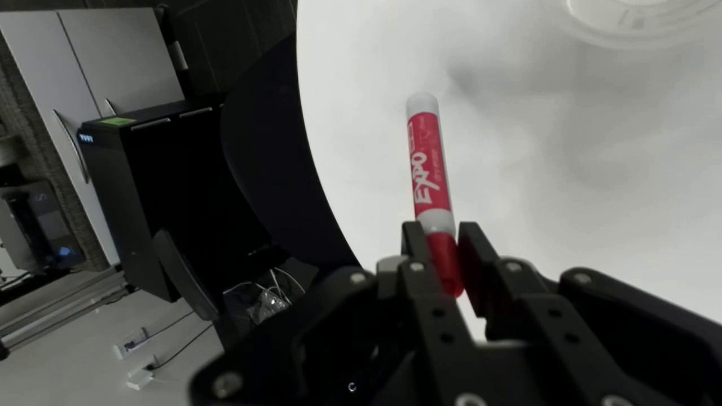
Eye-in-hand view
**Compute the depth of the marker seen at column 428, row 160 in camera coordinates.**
195 mm, roughly.

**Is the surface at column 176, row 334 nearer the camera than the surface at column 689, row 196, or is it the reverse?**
Pretty sure it's the surface at column 689, row 196.

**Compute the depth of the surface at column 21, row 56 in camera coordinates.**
About 1083 mm from the camera.

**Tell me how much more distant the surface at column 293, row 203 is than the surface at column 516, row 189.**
Depth difference is 511 mm.

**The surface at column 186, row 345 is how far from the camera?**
Maybe 1726 mm.

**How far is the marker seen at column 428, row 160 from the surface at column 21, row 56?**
About 1334 mm.

